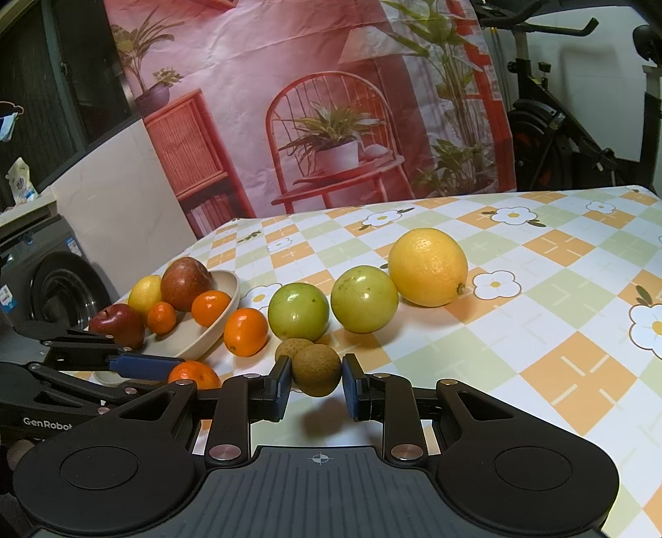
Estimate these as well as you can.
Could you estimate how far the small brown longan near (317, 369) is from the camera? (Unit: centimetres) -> 13.9 centimeters
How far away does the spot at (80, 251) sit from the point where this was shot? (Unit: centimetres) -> 111.5 centimeters
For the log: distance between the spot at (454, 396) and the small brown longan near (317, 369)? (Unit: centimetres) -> 7.2 centimeters
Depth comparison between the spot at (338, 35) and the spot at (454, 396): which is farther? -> The spot at (338, 35)
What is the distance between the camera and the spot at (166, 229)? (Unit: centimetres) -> 120.9 centimeters
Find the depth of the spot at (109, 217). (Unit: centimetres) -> 112.9 centimeters
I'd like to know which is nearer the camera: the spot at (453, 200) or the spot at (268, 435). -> The spot at (268, 435)
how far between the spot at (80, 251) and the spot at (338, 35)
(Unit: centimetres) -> 137.4 centimeters
